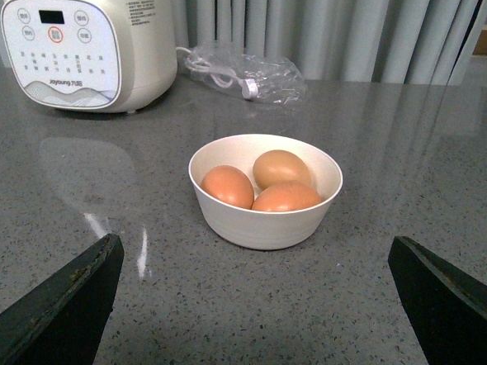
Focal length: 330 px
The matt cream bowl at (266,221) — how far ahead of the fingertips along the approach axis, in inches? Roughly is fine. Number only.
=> 4
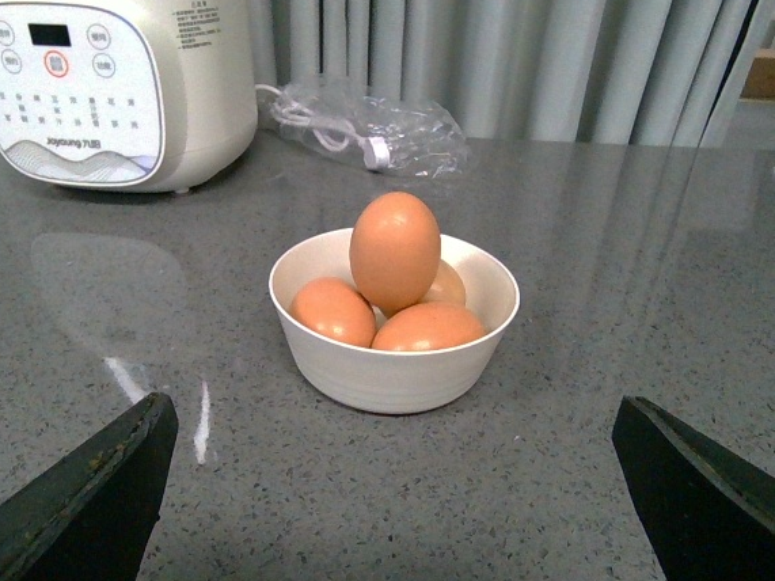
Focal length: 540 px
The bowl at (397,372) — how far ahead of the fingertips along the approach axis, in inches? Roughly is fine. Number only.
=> 4
